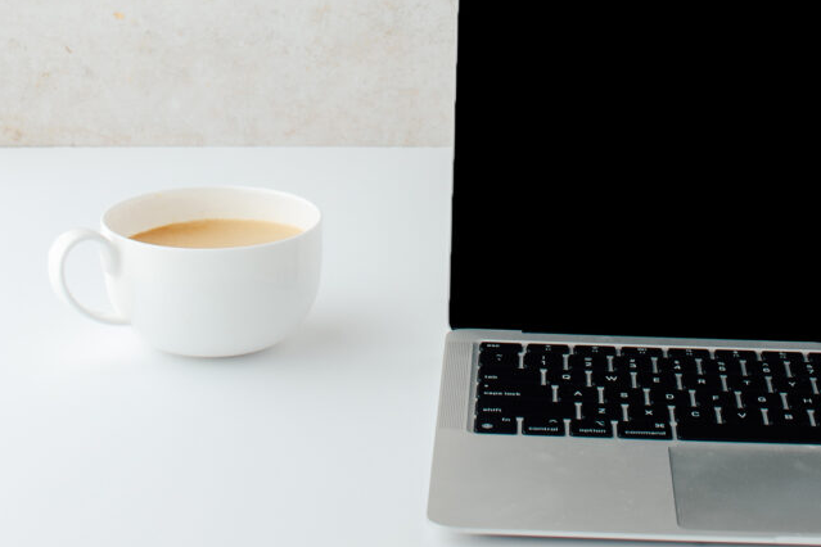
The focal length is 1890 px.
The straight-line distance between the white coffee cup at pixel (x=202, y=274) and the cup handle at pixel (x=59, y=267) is 6.6 centimetres.
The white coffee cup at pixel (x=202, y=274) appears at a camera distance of 75.9 centimetres.
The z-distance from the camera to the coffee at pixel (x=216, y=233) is 82.7 centimetres.
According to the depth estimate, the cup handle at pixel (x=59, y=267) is 78.3 centimetres from the camera.
